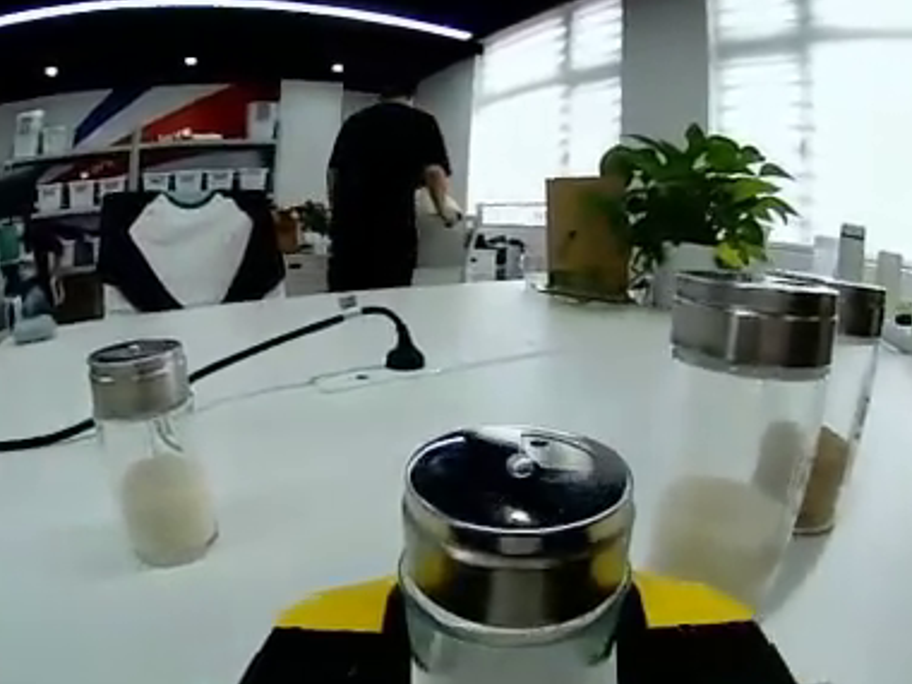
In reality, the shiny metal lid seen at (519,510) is 0.039 m wide.
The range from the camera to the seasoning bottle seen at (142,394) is 0.148 m.
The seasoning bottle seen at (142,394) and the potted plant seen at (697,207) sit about 0.883 m from each other.
